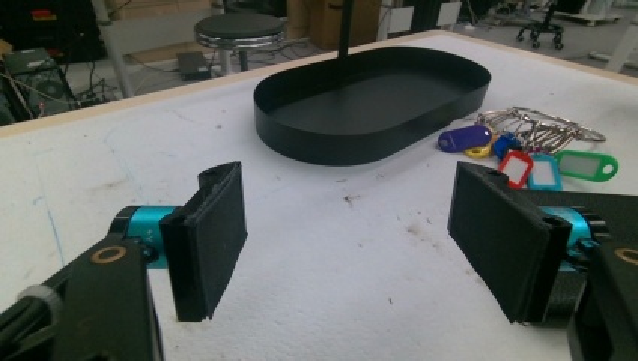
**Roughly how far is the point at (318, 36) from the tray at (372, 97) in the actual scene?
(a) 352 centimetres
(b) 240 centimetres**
b

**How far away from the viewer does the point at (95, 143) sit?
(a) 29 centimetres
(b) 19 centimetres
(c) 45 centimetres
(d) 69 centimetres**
a

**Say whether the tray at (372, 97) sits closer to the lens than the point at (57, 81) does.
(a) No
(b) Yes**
b

